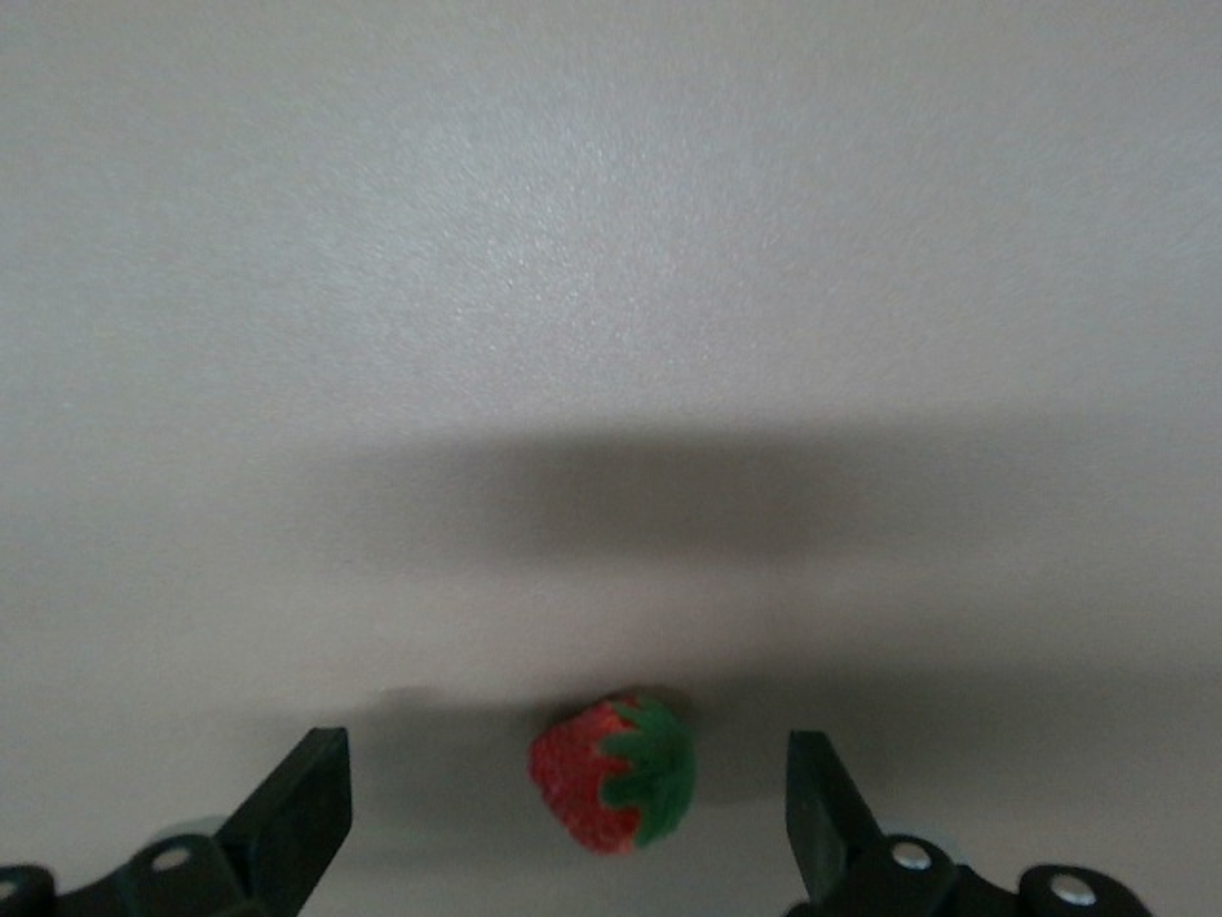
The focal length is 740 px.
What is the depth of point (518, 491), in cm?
16.1
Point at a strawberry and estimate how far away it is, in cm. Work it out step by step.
Location: (613, 768)
Opposite edges: (553, 811), (689, 737)
Apparent span = √((689 − 553)² + (811 − 737)²) = 155 px
Physical span ≈ 3.2 cm
Depth = focal length × physical span / apparent span = 740 × 3.2 / 155 = 15.3 cm
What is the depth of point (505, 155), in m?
0.152
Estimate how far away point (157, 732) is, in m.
0.172
